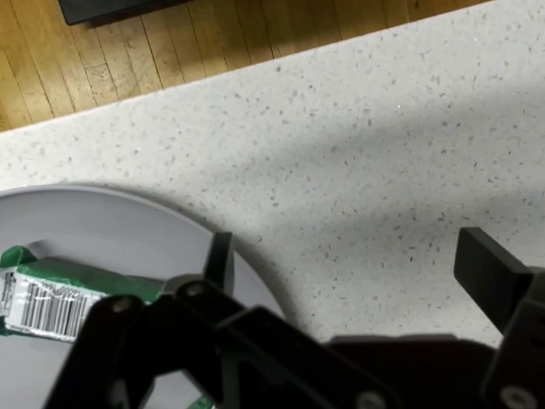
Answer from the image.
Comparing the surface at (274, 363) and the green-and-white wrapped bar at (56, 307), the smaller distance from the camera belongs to the surface at (274, 363).
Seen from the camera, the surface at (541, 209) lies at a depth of 0.250 metres.
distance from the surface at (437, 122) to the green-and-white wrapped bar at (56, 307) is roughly 0.236 metres
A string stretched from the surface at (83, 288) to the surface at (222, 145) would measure 0.109 metres.
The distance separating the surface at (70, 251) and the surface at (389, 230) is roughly 0.189 metres.
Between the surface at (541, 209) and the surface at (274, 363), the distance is 0.235 metres.
